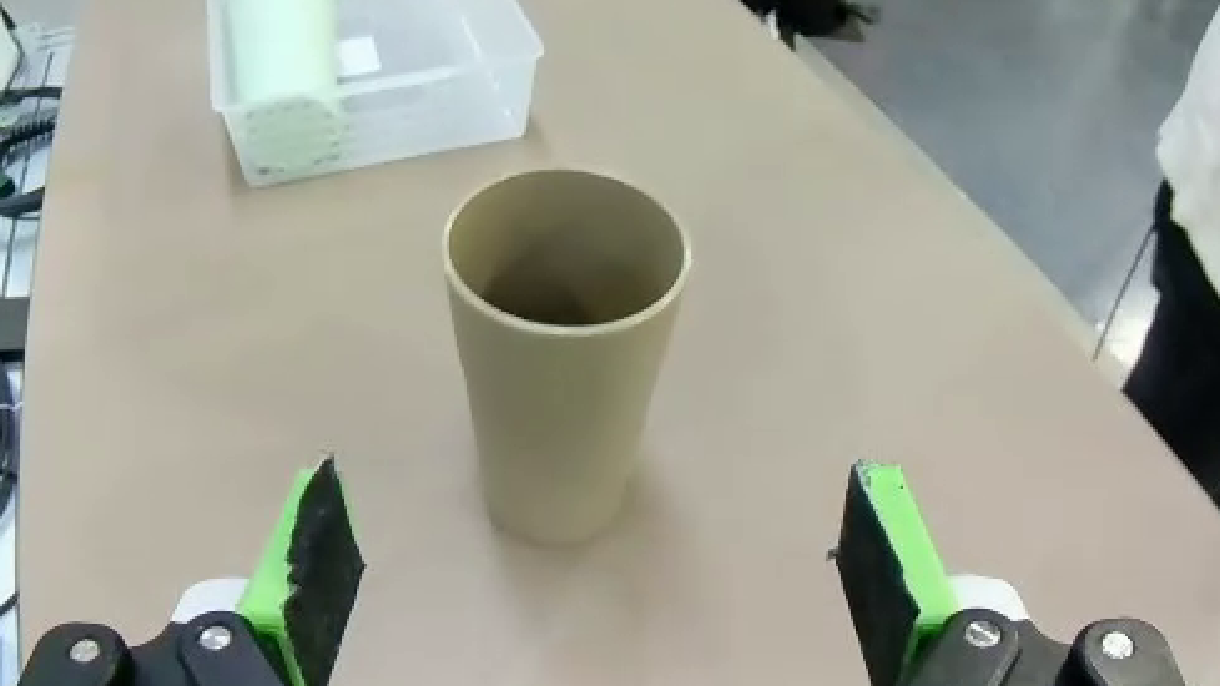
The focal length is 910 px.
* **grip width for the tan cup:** 0.074m
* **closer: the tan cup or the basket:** The tan cup
